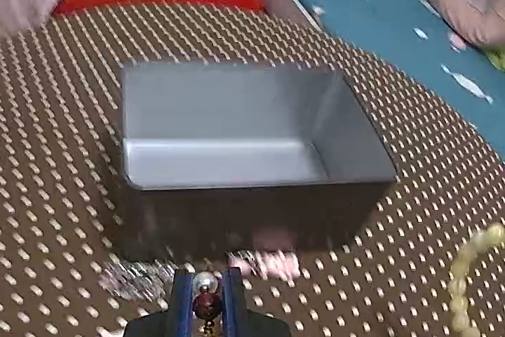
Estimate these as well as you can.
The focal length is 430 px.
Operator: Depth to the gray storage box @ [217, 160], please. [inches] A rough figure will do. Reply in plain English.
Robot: That's 12 inches.
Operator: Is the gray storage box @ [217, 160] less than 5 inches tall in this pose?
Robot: Yes.
